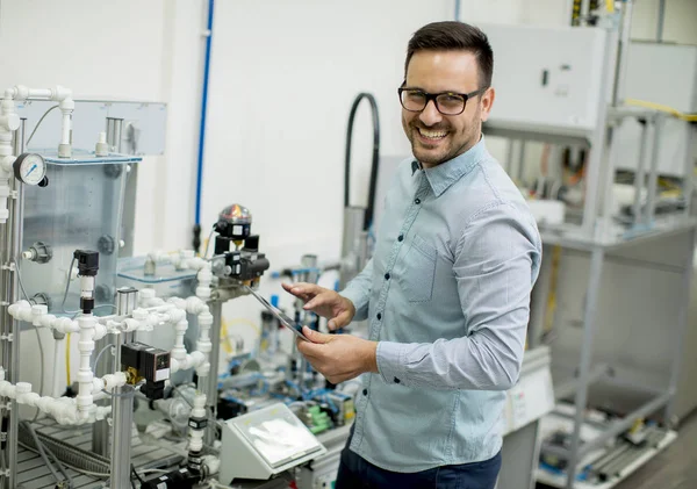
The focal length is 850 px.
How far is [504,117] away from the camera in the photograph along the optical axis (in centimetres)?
381

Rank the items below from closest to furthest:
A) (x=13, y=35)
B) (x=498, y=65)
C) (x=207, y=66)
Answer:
(x=13, y=35) < (x=207, y=66) < (x=498, y=65)

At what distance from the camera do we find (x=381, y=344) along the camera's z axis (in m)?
1.66

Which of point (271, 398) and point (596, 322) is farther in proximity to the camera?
point (596, 322)

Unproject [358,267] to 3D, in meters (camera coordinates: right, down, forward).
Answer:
(0.03, 0.08, 2.94)

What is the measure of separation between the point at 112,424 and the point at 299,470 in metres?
0.65

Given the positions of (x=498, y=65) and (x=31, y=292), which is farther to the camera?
(x=498, y=65)

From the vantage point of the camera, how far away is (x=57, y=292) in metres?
1.95

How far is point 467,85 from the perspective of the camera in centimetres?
166

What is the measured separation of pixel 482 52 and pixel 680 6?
365cm

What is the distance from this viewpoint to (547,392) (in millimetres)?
3355

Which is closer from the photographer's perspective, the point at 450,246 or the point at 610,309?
the point at 450,246

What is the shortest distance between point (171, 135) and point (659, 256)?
119 inches

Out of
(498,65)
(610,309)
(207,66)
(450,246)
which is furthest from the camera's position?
(610,309)

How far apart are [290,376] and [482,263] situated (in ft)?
3.77

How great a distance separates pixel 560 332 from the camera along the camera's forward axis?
494 cm

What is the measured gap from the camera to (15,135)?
5.83ft

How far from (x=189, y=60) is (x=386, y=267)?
4.29 ft

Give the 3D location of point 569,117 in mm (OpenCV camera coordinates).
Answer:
(942, -539, 3607)

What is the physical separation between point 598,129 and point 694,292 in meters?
1.59

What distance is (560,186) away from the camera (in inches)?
183

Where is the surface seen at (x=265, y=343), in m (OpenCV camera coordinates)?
(-0.29, 0.34, 2.94)

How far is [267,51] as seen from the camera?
315cm
